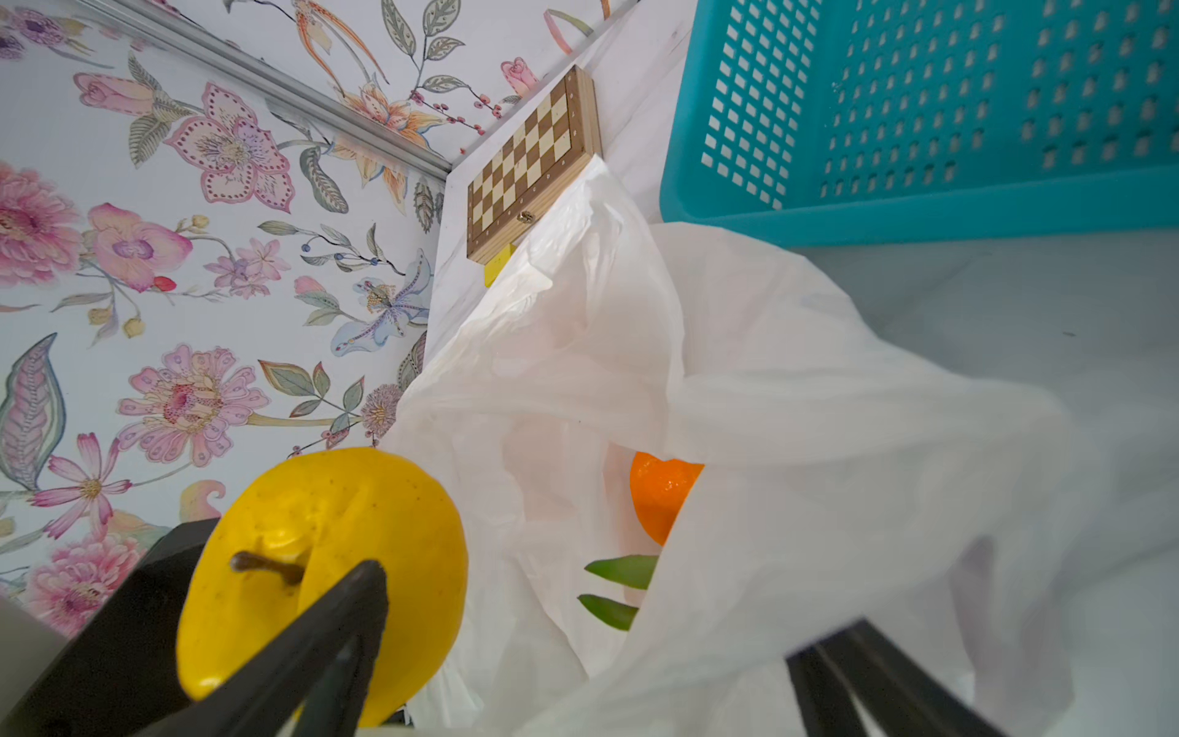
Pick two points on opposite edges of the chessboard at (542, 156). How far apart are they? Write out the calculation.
Physical size ≈ 24.5 cm
Endpoints: (467, 240), (594, 99)
Apparent size = √((594 - 467)² + (240 - 99)²) = 190 px
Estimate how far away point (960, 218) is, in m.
0.142
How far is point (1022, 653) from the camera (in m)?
0.178
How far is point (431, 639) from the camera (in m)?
0.117
